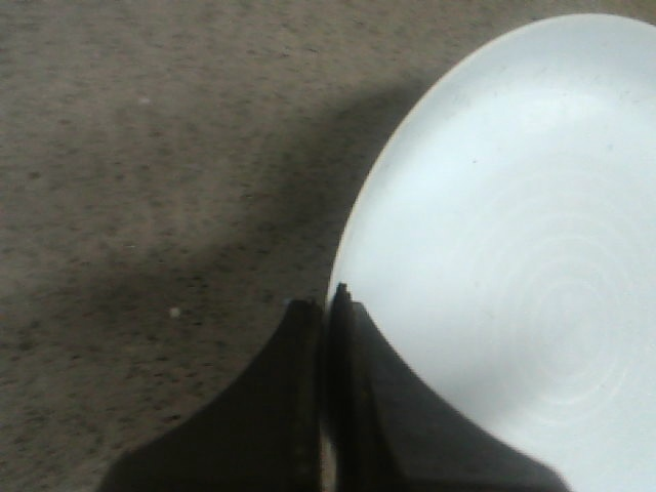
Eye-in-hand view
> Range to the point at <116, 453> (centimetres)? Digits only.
18.7
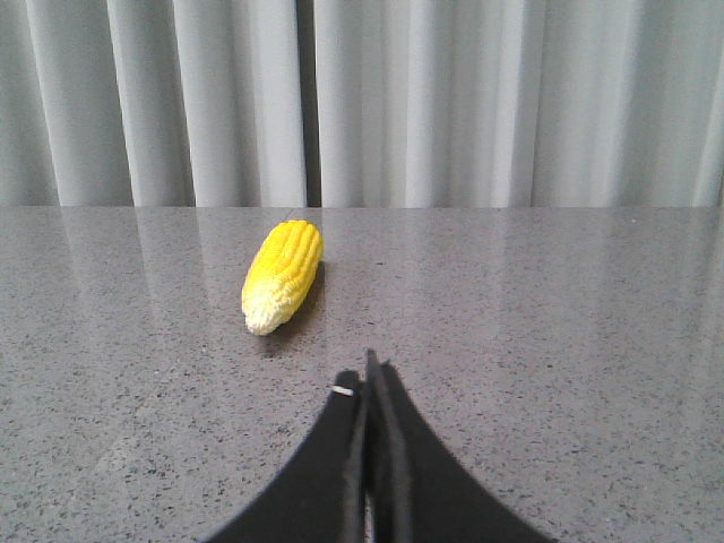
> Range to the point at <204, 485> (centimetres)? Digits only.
25.2
